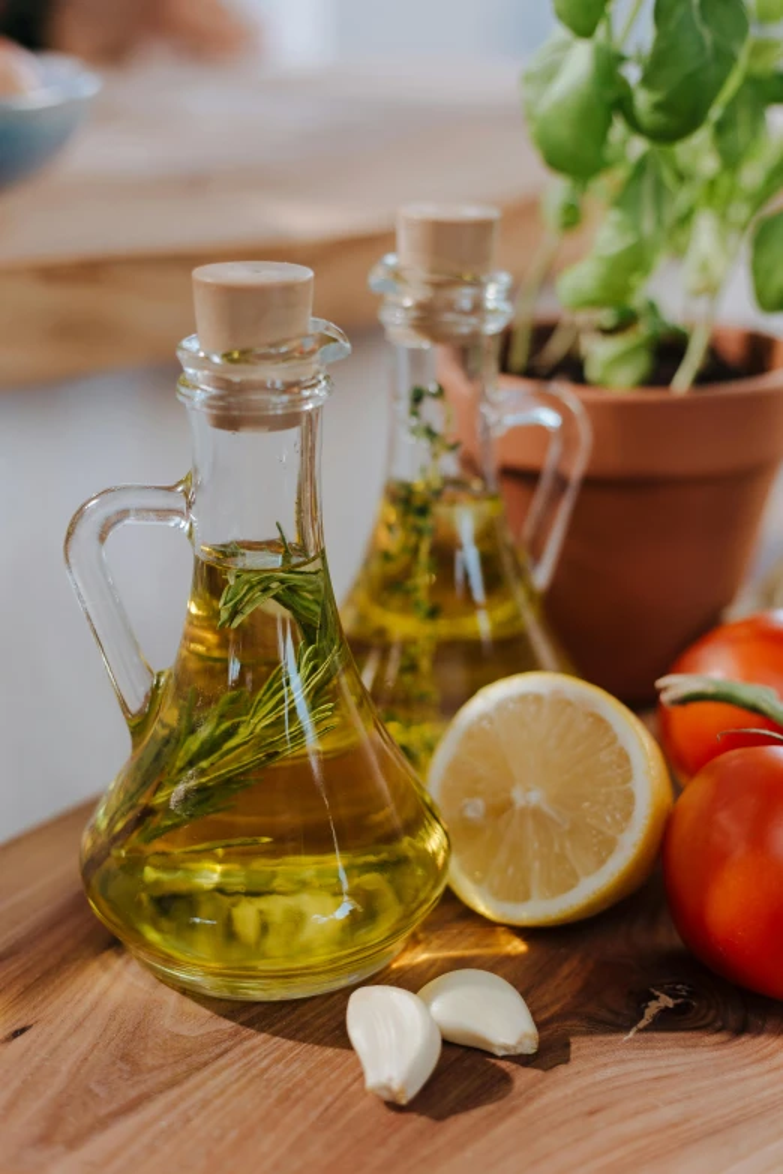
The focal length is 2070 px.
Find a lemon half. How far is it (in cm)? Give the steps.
Location: (548, 799)
Opposite edges: (542, 673), (557, 922)
Span in pixels = √((557 − 542)² + (922 − 673)²) = 249 px
Actual span ≈ 6.4 cm
Depth = focal length × actual span / span in pixels = 2070 × 6.4 / 249 = 53.2 cm
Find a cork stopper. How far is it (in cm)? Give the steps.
Location: (251, 305)
Opposite edges: (195, 314), (311, 294)
Span in pixels = √((311 − 195)² + (314 − 294)²) = 118 px
Actual span ≈ 2.6 cm
Depth = focal length × actual span / span in pixels = 2070 × 2.6 / 118 = 45.6 cm
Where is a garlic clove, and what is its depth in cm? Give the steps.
Location: (482, 1012)
Opposite edges: (426, 985), (537, 1042)
Span in pixels = √((537 − 426)² + (1042 − 985)²) = 125 px
Actual span ≈ 2.9 cm
Depth = focal length × actual span / span in pixels = 2070 × 2.9 / 125 = 48.0 cm
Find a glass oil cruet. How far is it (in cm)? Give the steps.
Location: (252, 688)
Opposite edges: (228, 269), (264, 994)
Span in pixels = √((264 − 228)² + (994 − 269)²) = 726 px
Actual span ≈ 17.0 cm
Depth = focal length × actual span / span in pixels = 2070 × 17.0 / 726 = 48.5 cm
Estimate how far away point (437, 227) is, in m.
0.538
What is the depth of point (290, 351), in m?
0.457
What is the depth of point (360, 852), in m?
0.490
